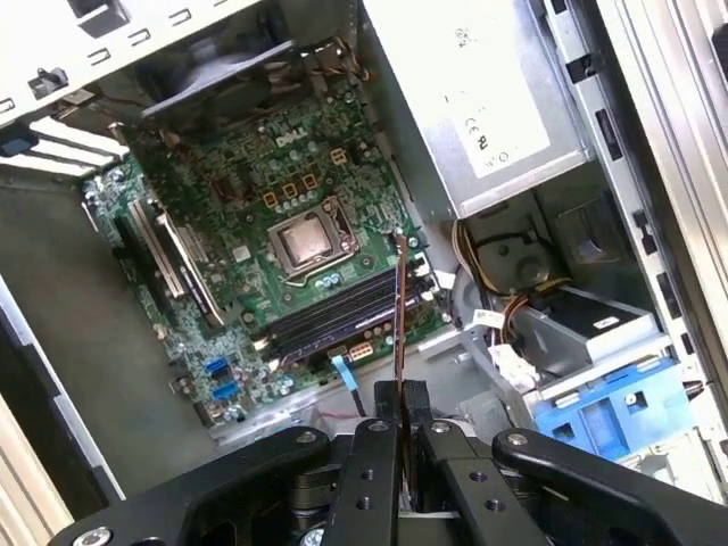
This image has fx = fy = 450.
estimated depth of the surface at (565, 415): 24 cm
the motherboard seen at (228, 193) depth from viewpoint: 38 cm
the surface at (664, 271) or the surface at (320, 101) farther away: the surface at (320, 101)
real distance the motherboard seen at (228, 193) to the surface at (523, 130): 25 cm
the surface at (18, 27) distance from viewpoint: 37 cm
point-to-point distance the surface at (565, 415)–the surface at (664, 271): 9 cm
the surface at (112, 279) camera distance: 37 cm
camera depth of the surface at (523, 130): 24 cm
